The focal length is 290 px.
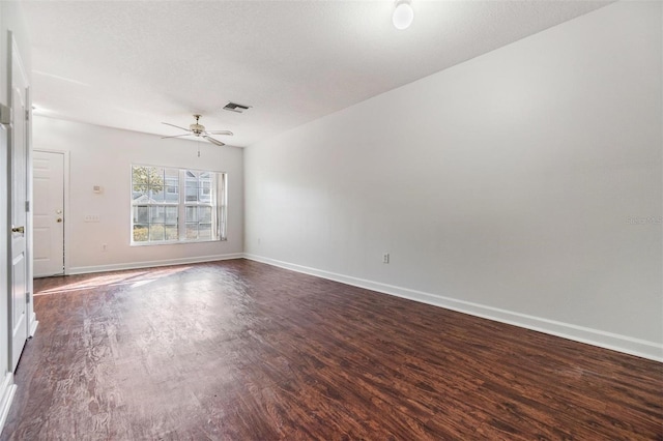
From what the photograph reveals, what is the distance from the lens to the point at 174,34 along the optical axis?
2.64 m

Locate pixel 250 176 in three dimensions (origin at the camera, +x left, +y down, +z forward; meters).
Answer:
(1.92, -1.04, 6.90)

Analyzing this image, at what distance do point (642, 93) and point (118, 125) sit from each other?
6.98m

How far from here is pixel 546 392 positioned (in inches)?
69.8

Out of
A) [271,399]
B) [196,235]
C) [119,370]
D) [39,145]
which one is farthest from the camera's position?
[196,235]

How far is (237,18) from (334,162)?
2.54 m

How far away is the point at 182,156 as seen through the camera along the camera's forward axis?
625 cm

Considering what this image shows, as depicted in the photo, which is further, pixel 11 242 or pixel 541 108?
pixel 541 108

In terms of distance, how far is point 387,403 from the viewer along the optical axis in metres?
1.67

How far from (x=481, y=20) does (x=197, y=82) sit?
3.10 meters

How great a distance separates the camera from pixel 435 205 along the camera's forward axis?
344cm

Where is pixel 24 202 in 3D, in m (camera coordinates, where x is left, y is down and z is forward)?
(2.41, -0.14, 2.29)

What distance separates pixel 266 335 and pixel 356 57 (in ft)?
9.43

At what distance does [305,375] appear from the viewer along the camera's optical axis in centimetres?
196

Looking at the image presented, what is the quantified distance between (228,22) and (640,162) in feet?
11.4

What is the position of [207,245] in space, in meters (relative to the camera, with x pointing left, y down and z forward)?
(2.82, 0.58, 6.66)

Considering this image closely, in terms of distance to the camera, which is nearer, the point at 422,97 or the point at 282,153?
the point at 422,97

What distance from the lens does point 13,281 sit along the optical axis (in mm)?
1971

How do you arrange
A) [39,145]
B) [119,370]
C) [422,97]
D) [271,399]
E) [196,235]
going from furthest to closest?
[196,235], [39,145], [422,97], [119,370], [271,399]

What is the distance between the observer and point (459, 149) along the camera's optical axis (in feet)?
10.6

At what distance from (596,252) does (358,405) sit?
232 centimetres

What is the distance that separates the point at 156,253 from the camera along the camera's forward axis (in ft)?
19.6
